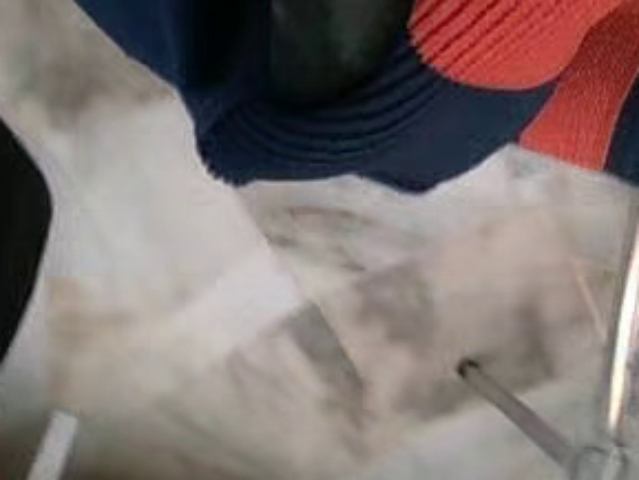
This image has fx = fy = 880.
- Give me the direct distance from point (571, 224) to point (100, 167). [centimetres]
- 57.1 centimetres
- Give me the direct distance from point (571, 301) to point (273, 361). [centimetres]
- 42.3 centimetres
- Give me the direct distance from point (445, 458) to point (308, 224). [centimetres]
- 50.7 centimetres
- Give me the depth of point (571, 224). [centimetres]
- 106.3 centimetres
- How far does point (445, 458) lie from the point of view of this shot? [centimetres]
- 139.1 centimetres
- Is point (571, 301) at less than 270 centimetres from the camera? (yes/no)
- yes
